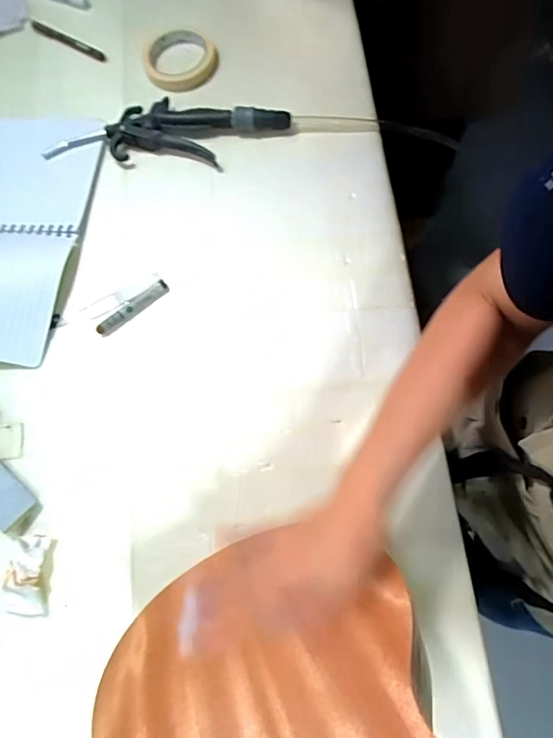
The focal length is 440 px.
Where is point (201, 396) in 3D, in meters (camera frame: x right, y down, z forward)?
(-0.083, 0.030, 0.495)

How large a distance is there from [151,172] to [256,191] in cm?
14.2

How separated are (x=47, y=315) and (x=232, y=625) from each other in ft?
1.29

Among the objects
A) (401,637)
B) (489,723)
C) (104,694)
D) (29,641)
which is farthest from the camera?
(29,641)

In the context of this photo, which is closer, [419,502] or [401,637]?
[401,637]

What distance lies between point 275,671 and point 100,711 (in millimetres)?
132

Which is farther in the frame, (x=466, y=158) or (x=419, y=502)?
(x=466, y=158)

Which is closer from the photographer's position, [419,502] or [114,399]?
[419,502]

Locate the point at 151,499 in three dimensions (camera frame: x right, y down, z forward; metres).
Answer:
(-0.133, 0.138, 0.470)

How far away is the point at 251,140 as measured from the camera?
0.57 meters

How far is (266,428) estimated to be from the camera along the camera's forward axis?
0.47 metres

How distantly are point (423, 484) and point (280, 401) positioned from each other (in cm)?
16.5

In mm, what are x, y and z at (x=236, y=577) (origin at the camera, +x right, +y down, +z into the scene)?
(-31, 162, 344)

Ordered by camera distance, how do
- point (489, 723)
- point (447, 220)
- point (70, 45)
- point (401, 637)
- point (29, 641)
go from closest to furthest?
point (401, 637)
point (489, 723)
point (29, 641)
point (70, 45)
point (447, 220)

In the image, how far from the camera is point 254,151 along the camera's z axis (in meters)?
0.57

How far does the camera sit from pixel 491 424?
44.7 cm

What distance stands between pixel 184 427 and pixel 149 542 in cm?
12.1

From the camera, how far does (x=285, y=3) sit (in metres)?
0.59

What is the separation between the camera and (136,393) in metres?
0.50

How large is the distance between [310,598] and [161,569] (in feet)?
0.62

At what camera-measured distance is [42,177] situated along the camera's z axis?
562 mm

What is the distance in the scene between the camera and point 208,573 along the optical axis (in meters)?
0.36

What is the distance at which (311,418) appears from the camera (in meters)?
0.47
